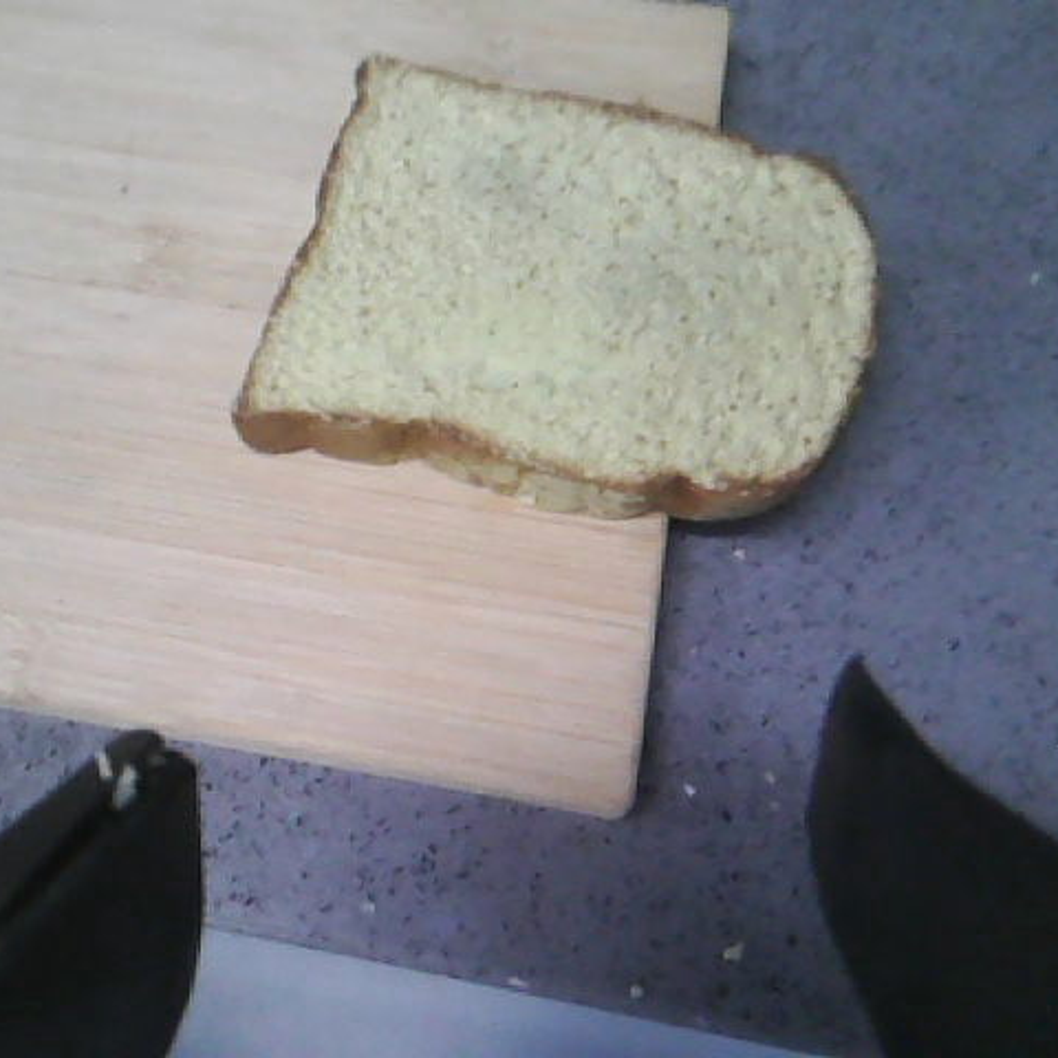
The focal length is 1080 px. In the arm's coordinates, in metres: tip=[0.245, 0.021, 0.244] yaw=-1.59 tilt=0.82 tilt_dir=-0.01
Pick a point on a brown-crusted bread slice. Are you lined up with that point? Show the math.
Brown-crusted bread slice: at (587, 307)
Where the gripper would land, going straight down: (516, 926)
Gap right in the picture ≈ 0.021 m
Gap up in the picture ≈ 0.134 m
Picture right, in the arm's axes = (cos(yaw), sin(yaw)) = (cos(-1.59), sin(-1.59)) = (-0.019, -1.000)
Picture up, in the arm's axes = (-sin(yaw), cos(yaw)) = (1.000, -0.019)
Move = gap right * picture right + gap up * picture up = 0.021 * (-0.019, -1.000) + 0.134 * (1.000, -0.019) = (0.134, -0.024) m
Goal = tip + move = (0.245, 0.021) + (0.134, -0.024) = (0.379, -0.003) m
Distance to move = sqrt(0.134^2 + (-0.024)^2) = 0.136 m
Lined up (within 0.02 m)? 0.136 >= 0.02, so no
